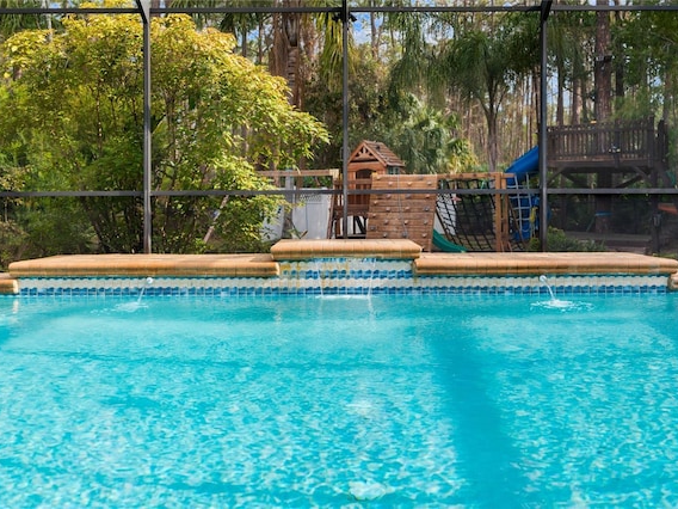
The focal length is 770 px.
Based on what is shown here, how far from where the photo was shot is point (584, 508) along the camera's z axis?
1928 millimetres

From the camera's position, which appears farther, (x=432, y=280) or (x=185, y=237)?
(x=185, y=237)

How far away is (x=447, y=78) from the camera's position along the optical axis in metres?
12.9

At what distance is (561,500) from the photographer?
199 centimetres

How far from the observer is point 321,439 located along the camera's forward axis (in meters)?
2.51

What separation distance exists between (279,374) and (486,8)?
518 centimetres

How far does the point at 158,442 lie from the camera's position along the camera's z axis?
247cm

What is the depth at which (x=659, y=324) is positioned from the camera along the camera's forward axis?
4853 millimetres

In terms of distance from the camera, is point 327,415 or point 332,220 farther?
point 332,220

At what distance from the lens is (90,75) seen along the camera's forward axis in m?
7.74

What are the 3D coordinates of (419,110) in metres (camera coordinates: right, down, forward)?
(1.66, -2.96, 15.76)

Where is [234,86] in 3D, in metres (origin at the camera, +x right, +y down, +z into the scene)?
(-1.06, -1.70, 7.77)

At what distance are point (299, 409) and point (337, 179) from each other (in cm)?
693

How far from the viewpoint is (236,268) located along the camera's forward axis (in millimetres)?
6166

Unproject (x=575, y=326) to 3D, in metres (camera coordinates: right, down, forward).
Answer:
(1.46, 0.45, 4.71)

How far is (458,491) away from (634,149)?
819cm

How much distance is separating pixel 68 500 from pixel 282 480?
22.2 inches

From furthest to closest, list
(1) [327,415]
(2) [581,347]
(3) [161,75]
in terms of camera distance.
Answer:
(3) [161,75] → (2) [581,347] → (1) [327,415]

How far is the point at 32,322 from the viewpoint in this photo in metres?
5.05

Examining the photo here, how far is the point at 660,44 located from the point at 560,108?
4.01 m

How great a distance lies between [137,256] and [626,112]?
23.7 feet

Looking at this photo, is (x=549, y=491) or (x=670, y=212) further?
(x=670, y=212)

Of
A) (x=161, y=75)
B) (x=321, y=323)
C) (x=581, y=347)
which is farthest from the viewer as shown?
(x=161, y=75)
